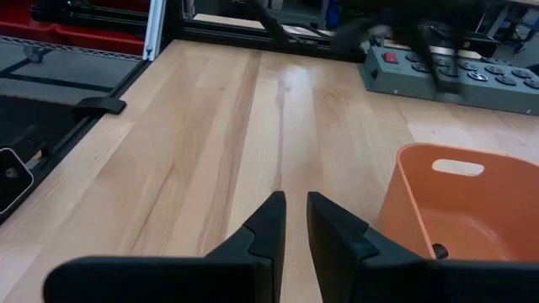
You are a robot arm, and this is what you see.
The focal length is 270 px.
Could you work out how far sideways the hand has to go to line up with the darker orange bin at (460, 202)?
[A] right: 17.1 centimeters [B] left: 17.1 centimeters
A
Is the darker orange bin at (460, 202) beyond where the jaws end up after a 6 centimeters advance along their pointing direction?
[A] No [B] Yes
B
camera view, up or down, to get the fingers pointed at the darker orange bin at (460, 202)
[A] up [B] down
B
